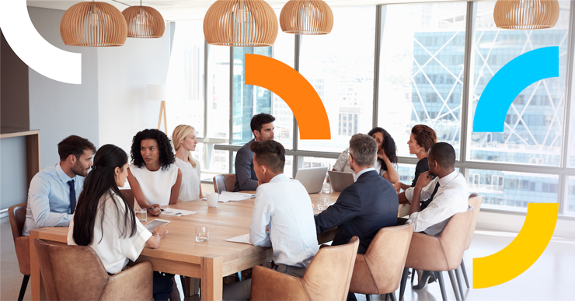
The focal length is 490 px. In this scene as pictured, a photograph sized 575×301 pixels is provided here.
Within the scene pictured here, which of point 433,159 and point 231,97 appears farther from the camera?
point 231,97

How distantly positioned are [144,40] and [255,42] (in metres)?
5.13

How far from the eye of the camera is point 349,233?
10.8ft

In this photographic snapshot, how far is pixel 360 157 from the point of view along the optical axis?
325 centimetres

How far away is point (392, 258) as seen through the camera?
3.11 meters

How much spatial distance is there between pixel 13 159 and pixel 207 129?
9.62 feet

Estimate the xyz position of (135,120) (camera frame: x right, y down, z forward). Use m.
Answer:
(-2.50, -0.50, 8.09)

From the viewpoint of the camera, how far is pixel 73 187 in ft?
11.9

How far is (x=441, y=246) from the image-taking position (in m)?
3.55

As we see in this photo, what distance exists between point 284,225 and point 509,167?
4.67 m

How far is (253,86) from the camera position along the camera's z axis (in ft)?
25.7

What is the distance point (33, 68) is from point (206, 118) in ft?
8.94

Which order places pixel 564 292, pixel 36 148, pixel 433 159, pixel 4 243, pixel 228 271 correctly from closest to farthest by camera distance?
pixel 228 271 < pixel 433 159 < pixel 564 292 < pixel 4 243 < pixel 36 148

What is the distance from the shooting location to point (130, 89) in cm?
795

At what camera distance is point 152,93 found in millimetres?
7914

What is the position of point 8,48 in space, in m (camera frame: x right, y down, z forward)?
(-3.84, -1.40, 6.76)

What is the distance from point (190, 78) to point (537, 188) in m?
5.61

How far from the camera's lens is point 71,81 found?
23.1 feet

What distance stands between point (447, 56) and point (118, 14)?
4.52 meters

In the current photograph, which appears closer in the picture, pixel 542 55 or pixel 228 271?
pixel 228 271

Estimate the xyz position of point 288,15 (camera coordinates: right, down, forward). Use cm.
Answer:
(1, -115, 421)

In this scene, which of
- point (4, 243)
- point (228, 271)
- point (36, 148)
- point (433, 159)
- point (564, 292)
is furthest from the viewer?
point (36, 148)

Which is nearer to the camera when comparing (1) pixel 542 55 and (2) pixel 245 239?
(2) pixel 245 239
